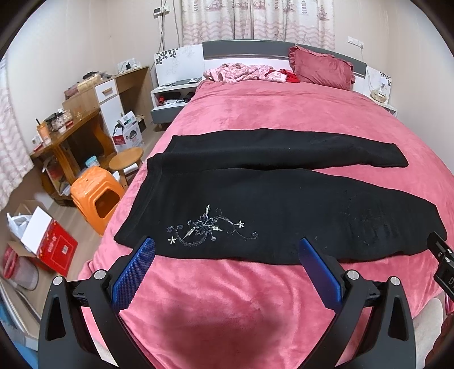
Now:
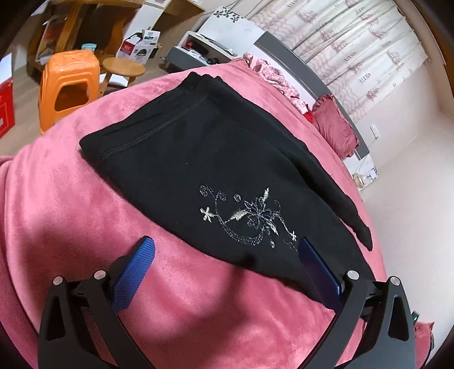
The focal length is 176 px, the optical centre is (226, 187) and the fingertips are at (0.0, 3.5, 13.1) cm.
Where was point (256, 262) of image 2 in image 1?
[205, 253]
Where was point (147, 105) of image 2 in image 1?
[135, 200]
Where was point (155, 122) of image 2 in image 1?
[141, 209]
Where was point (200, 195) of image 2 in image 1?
[167, 233]
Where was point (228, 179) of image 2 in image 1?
[183, 214]
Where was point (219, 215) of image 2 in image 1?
[179, 237]
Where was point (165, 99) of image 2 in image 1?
[142, 190]
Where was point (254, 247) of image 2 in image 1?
[201, 245]
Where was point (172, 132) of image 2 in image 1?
[150, 208]
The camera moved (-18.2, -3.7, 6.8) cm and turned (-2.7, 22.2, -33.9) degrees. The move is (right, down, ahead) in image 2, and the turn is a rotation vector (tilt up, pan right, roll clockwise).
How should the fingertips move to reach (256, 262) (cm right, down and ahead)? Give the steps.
In image 1: (205, 253)
Lens distortion: small
Corrected for the turn = (205, 253) rotated by (2.7, -22.2, 33.9) degrees = (95, 206)
Parallax in x = 95 - 256 = -161 px
Pixels from centre = 95 - 226 = -131 px
Depth = (focal length * move right - pixels from centre * move ahead) / parallax = (176 * (-18.2) - (-131) * 6.8) / (-161) = (-3203.2 - (-890.8)) / (-161) = -2312.4 / (-161) = 14.4 cm
Right of the camera ~ 2.6 cm
Down from the camera ~ 6.6 cm
From the fingertips = (right, down, depth) - fingertips = (2.6, 6.6, 14.4) - (0.0, 3.5, 13.1) = (2.6, 3.1, 1.3) cm
Between the fingers? no
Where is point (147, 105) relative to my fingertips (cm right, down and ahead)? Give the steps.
In image 1: (135, 200)
Lens distortion: too large to triangulate
Depth by eye ~ 15.5 cm
Right of the camera ~ -8.3 cm
Down from the camera ~ -8.6 cm
From the fingertips = (right, down, depth) - fingertips = (-8.3, -8.6, 15.5) - (0.0, 3.5, 13.1) = (-8.3, -12.1, 2.4) cm
Between the fingers? no
